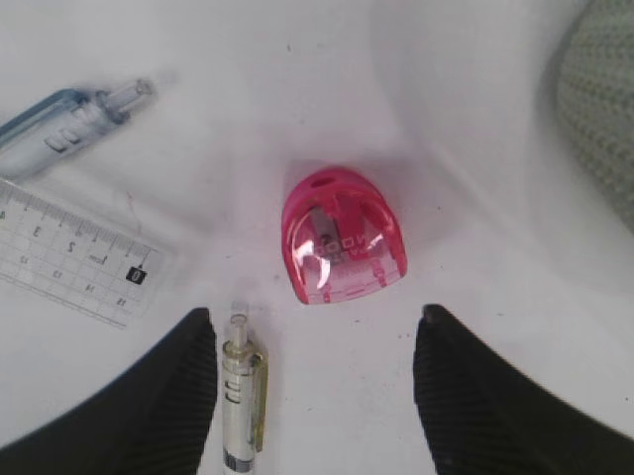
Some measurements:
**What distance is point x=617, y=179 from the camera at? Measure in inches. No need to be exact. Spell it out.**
Five inches

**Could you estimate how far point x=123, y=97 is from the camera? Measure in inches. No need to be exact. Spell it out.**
Five inches

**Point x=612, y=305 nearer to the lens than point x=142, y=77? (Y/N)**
N

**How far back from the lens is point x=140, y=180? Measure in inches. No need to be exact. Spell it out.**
Six inches

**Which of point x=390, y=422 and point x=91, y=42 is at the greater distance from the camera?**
Point x=390, y=422

